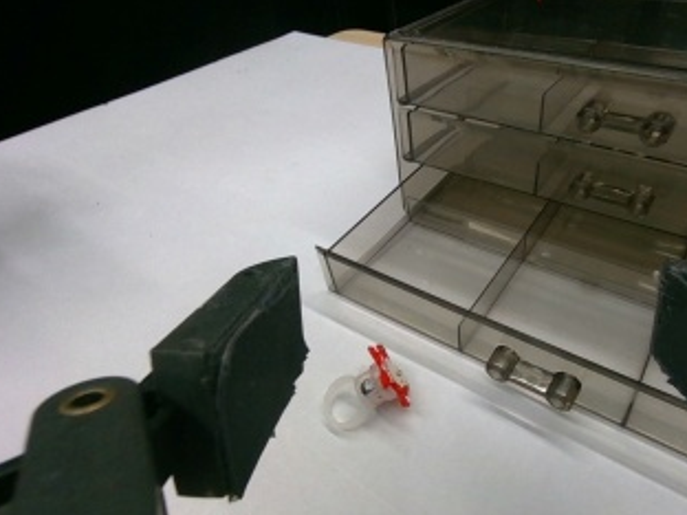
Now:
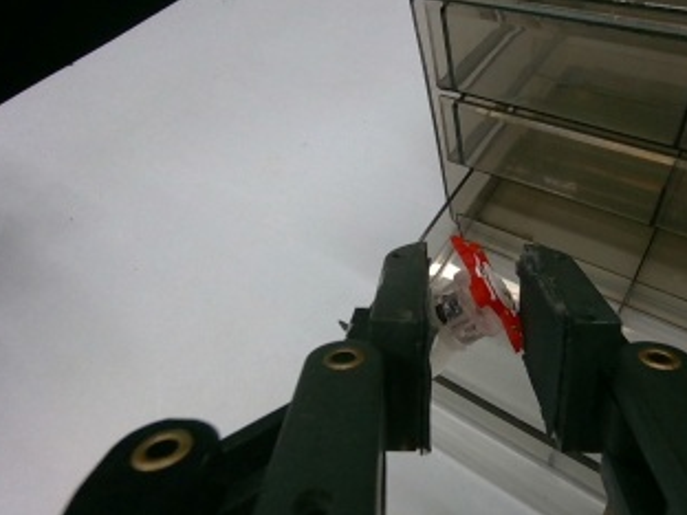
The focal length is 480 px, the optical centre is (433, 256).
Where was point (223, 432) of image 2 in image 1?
hidden
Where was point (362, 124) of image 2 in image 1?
[342, 153]
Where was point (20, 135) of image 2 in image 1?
[58, 147]
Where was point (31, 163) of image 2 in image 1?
[66, 166]
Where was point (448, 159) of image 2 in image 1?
[403, 158]
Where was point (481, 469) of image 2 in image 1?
[410, 355]
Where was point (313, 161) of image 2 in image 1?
[302, 174]
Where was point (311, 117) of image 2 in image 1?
[303, 147]
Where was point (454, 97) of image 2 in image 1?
[409, 109]
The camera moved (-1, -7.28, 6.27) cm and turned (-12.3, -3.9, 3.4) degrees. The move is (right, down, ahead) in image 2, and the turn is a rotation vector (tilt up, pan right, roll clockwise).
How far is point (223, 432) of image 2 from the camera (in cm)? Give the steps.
Match in image 1: hidden, so can't triangulate
Estimated depth ≈ 17.7 cm
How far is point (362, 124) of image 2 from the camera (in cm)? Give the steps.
Match in image 1: (342, 153)
Lens distortion: small
Corrected for the turn = (342, 153) rotated by (12.3, 3.9, -3.4) degrees = (361, 45)
Parallax in y = 45 - 124 = -79 px
Pixels from centre = 45 - 256 = -211 px
Depth = (focal length × move down - pixels from centre × move ahead) / parallax = (480 × (-7.28) - (-211) × 6.27) / (-79) = (-3494.4 - (-1322.97)) / (-79) = -2171.43 / (-79) = 27.5 cm
